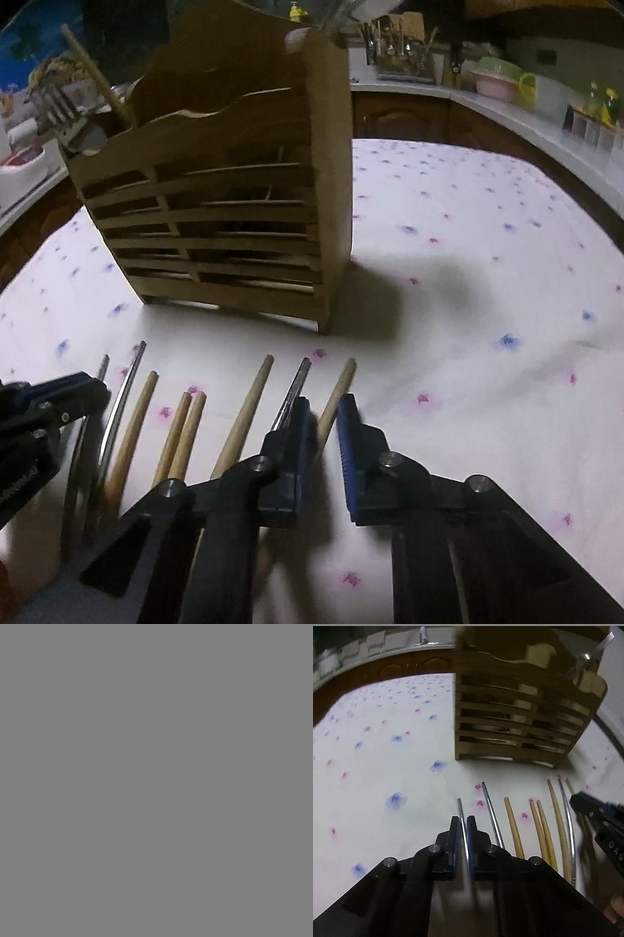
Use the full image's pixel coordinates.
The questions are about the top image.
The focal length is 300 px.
Question: Is it the cloth at 505,288 or the spot at pixel 266,396 that's closer to the camera?
Answer: the spot at pixel 266,396

Question: The spot at pixel 185,284 nearer to the lens than the spot at pixel 119,451? Return a boolean.
Answer: false

Question: Is the spot at pixel 475,281 nearer the camera than the spot at pixel 117,235, or is it the reverse?
Answer: the spot at pixel 117,235

Question: what depth is the spot at pixel 281,276 at
Measure in inches.
Answer: around 5.3 inches

Question: dist the spot at pixel 117,235 to the cloth at 505,288 (inches)?
Answer: around 9.6 inches

Question: Camera distance of the spot at pixel 222,359 (inches)?
Answer: around 5.9 inches

Question: how far between the spot at pixel 266,396 and the spot at pixel 119,451
Measure in inches.
Answer: around 3.4 inches

